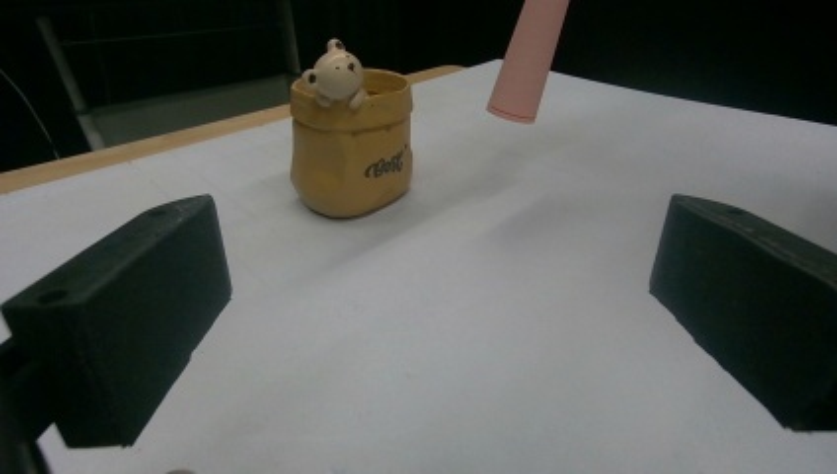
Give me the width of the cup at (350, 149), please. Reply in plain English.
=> The cup at (350, 149) has a width of 73 mm.
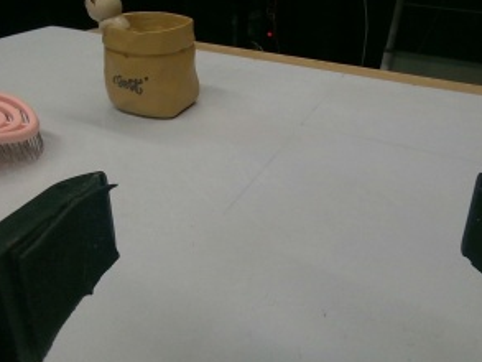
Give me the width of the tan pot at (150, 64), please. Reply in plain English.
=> The tan pot at (150, 64) has a width of 79 mm.
